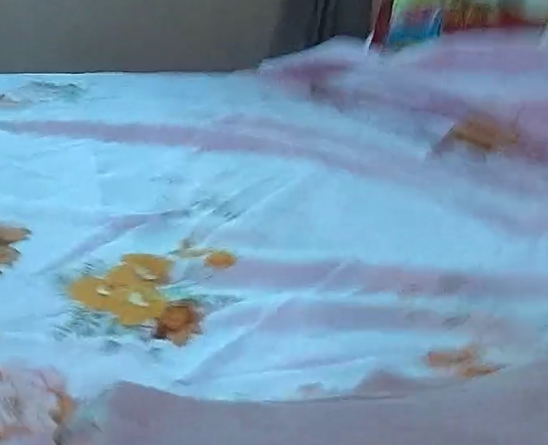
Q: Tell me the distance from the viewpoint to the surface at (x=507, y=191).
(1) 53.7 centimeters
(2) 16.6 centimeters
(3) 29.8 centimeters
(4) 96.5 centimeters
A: 1
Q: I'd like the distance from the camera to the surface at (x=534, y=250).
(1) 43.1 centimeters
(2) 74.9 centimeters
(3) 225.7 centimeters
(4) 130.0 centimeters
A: 1
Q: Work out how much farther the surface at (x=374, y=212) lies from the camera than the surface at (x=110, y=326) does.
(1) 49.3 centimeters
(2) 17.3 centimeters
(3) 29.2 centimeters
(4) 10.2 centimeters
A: 2
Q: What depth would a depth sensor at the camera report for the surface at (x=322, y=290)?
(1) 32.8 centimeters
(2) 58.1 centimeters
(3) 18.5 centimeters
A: 1
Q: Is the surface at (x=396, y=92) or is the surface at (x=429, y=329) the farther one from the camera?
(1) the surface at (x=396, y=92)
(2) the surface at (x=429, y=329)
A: 1
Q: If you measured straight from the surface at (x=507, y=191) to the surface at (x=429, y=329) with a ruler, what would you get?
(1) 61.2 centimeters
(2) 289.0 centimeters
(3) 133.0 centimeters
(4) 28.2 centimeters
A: 4
